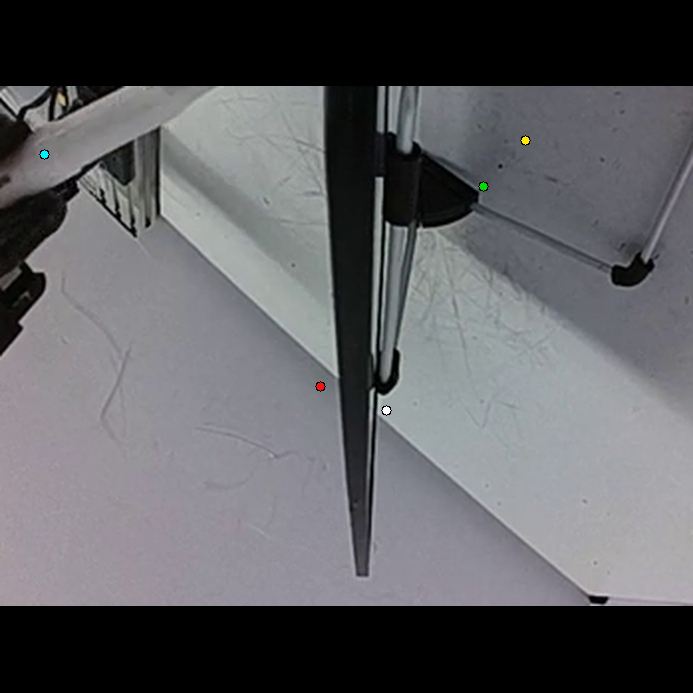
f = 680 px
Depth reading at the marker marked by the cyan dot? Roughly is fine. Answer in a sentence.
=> Seen from the camera, the marker marked by the cyan dot lies at a depth of 4 in.
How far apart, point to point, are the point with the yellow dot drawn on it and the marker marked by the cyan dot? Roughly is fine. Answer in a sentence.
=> The actual distance between the point with the yellow dot drawn on it and the marker marked by the cyan dot is close to 11 in.
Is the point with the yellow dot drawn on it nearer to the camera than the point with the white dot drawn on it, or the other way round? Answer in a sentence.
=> Looking at the point with the white dot drawn on it and the point with the yellow dot drawn on it, the camera sits closer to the point with the yellow dot drawn on it.
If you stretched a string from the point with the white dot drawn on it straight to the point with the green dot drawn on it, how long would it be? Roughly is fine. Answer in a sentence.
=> The point with the green dot drawn on it lies at a distance from the point with the white dot drawn on it of about 17 in.
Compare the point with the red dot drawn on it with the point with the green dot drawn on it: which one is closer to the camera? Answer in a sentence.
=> Comparing the point with the red dot drawn on it with the point with the green dot drawn on it, the nearer to the camera is the point with the green dot drawn on it.
